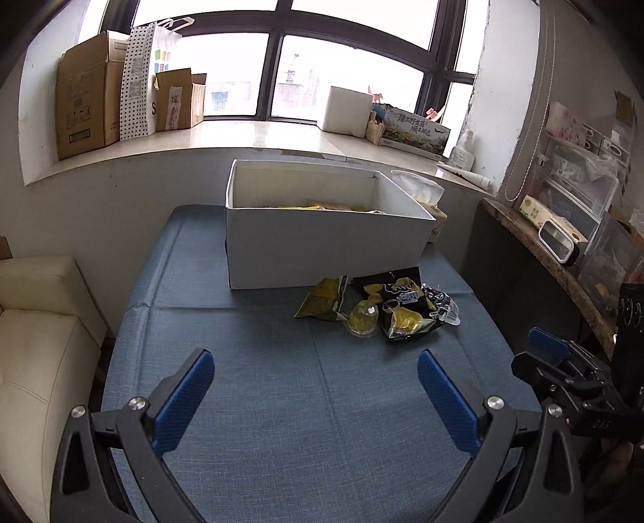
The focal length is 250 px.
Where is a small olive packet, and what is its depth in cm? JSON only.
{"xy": [322, 303], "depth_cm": 29.3}
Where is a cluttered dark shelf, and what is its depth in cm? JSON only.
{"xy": [521, 227], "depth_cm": 50.9}
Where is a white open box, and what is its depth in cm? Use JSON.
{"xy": [322, 241], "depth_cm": 30.2}
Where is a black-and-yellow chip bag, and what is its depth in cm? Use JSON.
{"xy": [402, 309], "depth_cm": 30.8}
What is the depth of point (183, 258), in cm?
35.0
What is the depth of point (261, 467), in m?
0.167
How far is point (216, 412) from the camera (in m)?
0.198
